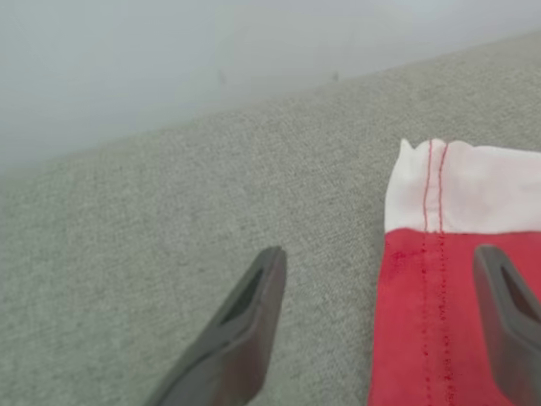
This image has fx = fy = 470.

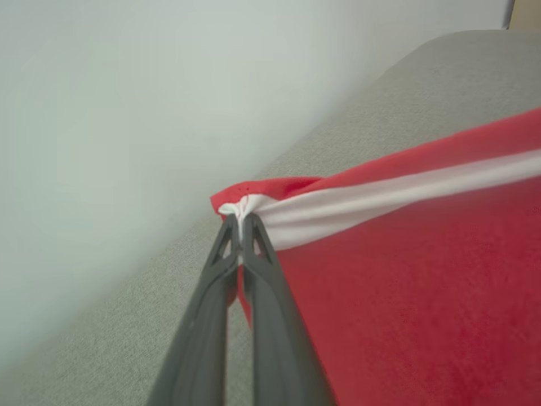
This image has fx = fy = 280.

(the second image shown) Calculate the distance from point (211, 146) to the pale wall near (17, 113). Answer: 0.265 m
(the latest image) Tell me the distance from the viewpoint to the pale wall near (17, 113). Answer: 0.287 m
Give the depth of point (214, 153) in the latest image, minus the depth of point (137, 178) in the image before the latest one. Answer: 0.276 m
